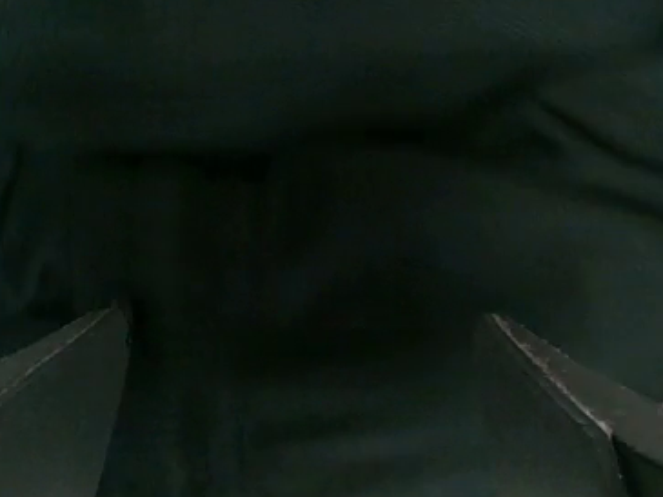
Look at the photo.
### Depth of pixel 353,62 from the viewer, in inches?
Roughly 6.5 in from the viewpoint.

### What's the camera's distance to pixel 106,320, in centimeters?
It's 14.0 cm away.

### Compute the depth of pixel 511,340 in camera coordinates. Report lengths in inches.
Depth: 4.9 in.

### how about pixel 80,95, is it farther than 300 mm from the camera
no

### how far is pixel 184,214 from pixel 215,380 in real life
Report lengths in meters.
The distance is about 0.050 m.

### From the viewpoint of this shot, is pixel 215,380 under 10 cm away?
no

